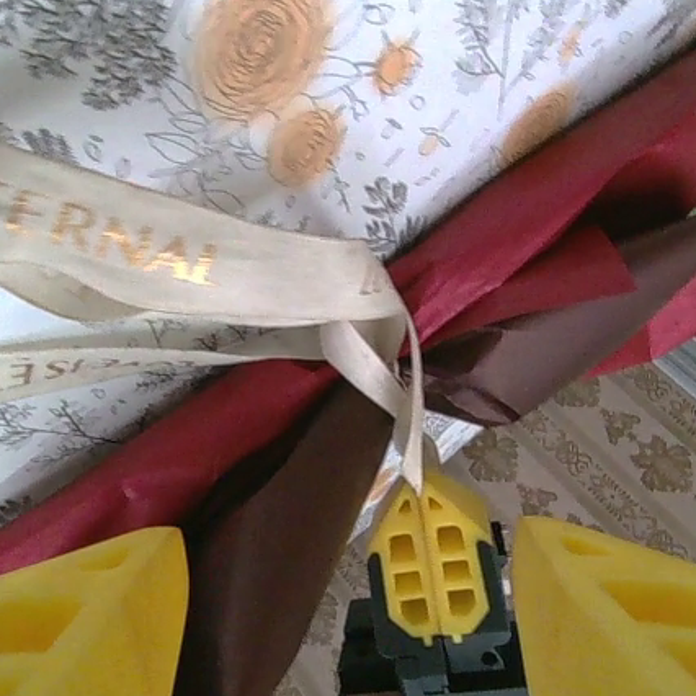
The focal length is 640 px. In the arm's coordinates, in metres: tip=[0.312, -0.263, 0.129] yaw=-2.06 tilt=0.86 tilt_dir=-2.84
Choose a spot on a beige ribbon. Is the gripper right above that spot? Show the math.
Beige ribbon: pixel (129, 252)
Spot straight below the gripper: (90, 240)
Error right in the image ≈ 0.005 m
Error up in the image ≈ -0.004 m
Image right, in the arm's axes = (cos(yaw), sin(yaw)) = (cos(-2.06), sin(-2.06)) = (-0.470, -0.883)
Image up, in the arm's axes = (-sin(yaw), cos(yaw)) = (0.883, -0.470)
Move = error right × image right + error up × image up = 0.005 × (-0.470, -0.883) + (-0.004) × (0.883, -0.470) = (-0.006, -0.003) m
New position = tip + move = (0.312, -0.263) + (-0.006, -0.003) = (0.306, -0.266) m
Length of the move = √((-0.006)² + (-0.003)²) = 0.007 m
Lined up (within 0.02 m)? 0.007 < 0.02, so yes
